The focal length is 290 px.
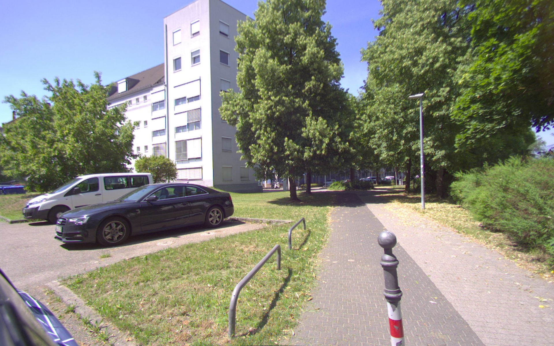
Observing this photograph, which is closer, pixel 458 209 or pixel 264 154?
pixel 458 209

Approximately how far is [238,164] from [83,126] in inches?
643

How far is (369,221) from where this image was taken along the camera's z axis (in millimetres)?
9069

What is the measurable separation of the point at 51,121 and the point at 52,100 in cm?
379

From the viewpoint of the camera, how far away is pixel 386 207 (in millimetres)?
13029

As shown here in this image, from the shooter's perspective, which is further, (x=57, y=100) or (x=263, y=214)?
(x=57, y=100)

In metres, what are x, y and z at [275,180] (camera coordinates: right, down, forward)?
(0.16, 0.49, 16.33)

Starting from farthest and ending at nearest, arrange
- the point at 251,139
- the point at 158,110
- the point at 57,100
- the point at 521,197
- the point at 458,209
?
the point at 158,110 > the point at 57,100 > the point at 251,139 > the point at 458,209 > the point at 521,197

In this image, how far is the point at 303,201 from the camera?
18.4 metres

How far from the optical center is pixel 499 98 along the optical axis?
9970 millimetres

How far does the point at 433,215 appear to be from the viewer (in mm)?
9808

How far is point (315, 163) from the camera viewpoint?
14.5 metres

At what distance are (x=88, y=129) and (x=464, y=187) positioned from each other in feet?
68.5

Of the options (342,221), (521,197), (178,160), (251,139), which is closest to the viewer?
(521,197)

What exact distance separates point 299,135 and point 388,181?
51.9 m

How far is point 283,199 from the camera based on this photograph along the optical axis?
67.1 ft

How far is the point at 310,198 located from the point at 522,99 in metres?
13.1

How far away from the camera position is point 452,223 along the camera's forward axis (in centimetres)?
812

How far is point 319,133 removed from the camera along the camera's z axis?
1353 centimetres

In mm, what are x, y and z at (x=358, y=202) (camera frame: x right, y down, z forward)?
(4738, 1650, 15951)

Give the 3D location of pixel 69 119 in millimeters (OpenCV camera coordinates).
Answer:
(-14971, -3766, 21184)

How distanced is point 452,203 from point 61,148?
21.2 m

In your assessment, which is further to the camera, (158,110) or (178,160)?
(158,110)
